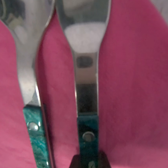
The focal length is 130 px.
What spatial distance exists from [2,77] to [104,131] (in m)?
0.071

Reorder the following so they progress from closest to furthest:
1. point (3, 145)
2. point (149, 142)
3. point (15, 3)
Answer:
point (15, 3) < point (149, 142) < point (3, 145)

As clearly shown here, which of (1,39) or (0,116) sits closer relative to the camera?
(1,39)

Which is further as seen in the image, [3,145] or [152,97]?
[3,145]

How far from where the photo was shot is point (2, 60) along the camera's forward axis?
79 mm

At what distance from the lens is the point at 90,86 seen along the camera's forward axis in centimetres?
6.8

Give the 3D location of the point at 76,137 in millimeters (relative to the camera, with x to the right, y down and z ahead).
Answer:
(-5, 34, 91)

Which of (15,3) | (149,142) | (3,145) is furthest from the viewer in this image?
(3,145)

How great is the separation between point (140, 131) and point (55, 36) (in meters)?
0.070

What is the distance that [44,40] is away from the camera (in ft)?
0.225

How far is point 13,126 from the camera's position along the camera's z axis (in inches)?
3.89

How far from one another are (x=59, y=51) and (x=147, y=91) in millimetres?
50

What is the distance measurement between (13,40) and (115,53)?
55mm

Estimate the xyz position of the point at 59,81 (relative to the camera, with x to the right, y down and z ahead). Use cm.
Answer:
(-1.4, -0.1, 7.7)

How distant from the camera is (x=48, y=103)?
0.276ft

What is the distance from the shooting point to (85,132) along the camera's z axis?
75mm

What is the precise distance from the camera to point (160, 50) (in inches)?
2.38

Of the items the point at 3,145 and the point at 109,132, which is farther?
the point at 3,145

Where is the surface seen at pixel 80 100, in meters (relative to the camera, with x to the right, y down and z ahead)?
(-0.002, 0.008, 0.071)

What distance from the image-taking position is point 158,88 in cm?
6.7

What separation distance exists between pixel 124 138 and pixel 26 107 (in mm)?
63

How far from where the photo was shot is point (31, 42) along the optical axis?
66 mm

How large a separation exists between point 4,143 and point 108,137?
8.4 centimetres
